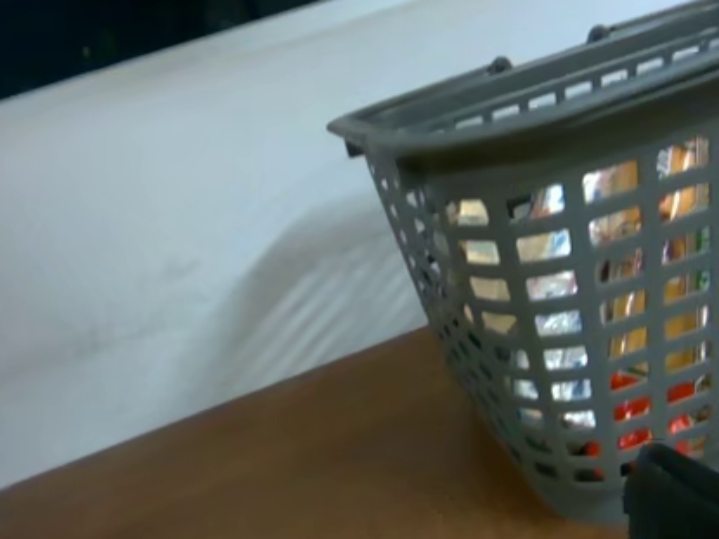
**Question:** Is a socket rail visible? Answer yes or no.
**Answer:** no

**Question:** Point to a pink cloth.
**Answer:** not in this picture

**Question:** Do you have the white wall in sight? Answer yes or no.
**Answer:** yes

